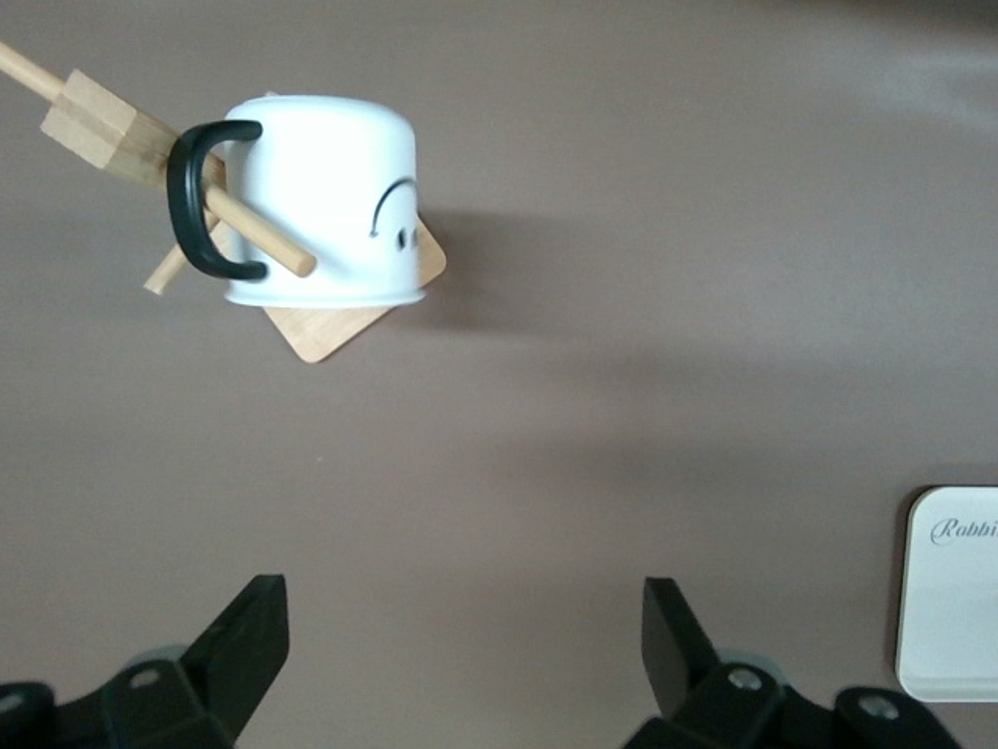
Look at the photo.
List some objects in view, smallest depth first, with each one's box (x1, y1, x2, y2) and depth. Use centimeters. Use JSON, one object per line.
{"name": "wooden mug rack", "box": [0, 42, 446, 362], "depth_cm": 21.1}
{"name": "white mug", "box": [167, 95, 423, 307], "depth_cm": 24.3}

